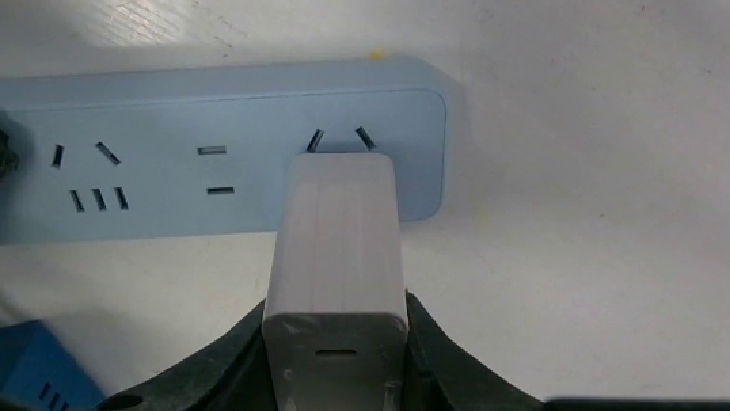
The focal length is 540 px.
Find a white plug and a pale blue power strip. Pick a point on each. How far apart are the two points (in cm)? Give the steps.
White plug: at (337, 307), depth ≈ 10.2 cm
Pale blue power strip: at (158, 153), depth ≈ 14.2 cm
Gap in the image plane ≈ 6.1 cm
Depth gap = 14.2 − 10.2 = 4.0 cm
Straight-line distance = √(gap in the image plane² + depth gap²) = √(6.1² + 4.0²) = 7.3 cm
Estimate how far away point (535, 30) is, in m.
0.155
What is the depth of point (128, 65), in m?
0.155
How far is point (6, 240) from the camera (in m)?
0.156
